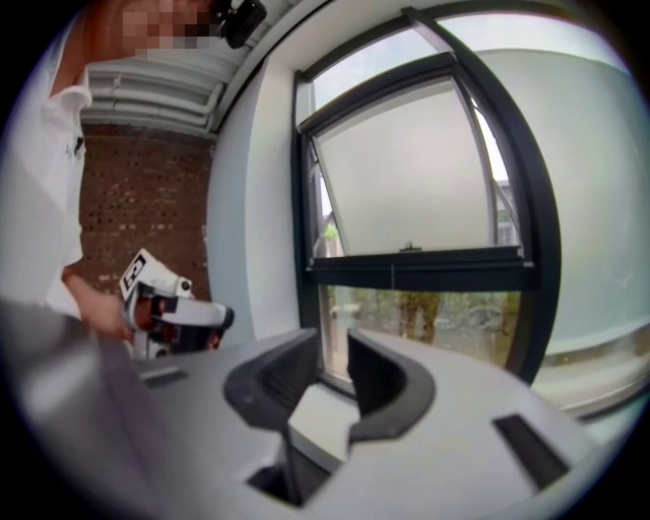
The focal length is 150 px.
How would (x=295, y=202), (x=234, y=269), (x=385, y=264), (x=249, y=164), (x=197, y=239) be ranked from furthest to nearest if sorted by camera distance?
(x=197, y=239)
(x=295, y=202)
(x=234, y=269)
(x=249, y=164)
(x=385, y=264)

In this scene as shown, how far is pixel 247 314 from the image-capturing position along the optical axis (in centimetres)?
57.5

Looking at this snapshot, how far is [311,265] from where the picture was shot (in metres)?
0.718

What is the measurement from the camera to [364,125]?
0.629 meters

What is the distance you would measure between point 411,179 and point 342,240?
50.8 centimetres

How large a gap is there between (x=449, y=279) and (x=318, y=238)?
2.022ft

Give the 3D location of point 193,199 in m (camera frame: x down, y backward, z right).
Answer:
(-0.557, -1.182, -1.333)

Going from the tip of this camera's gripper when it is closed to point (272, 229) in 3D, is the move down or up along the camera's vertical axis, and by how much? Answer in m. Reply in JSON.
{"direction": "up", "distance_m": 0.172}

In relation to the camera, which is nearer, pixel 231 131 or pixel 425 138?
pixel 425 138

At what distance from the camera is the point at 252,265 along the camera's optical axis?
57.3 centimetres

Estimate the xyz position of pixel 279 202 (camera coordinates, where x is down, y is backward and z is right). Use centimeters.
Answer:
(-25.4, -69.3, -22.9)

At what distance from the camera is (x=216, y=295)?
1.013 m

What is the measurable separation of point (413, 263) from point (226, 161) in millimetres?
1194

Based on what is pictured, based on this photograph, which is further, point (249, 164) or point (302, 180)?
point (302, 180)

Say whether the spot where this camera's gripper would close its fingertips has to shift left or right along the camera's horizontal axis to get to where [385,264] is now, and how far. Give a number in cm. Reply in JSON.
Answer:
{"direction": "right", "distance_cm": 20.0}

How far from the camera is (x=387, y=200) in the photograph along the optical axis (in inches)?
28.41

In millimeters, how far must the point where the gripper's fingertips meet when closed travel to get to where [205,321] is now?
118

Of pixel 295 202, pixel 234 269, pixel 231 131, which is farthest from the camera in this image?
pixel 231 131

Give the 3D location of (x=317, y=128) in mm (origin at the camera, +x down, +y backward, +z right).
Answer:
(-689, -688, -56)

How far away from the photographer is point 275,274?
2.157ft

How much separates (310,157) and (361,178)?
1.022ft

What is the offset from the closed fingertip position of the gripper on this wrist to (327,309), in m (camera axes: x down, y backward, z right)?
(0.254, -0.741, 0.006)

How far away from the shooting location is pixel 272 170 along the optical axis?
0.662 meters

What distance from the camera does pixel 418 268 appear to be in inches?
16.38

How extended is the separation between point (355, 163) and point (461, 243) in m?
0.659

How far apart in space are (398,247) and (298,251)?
0.524m
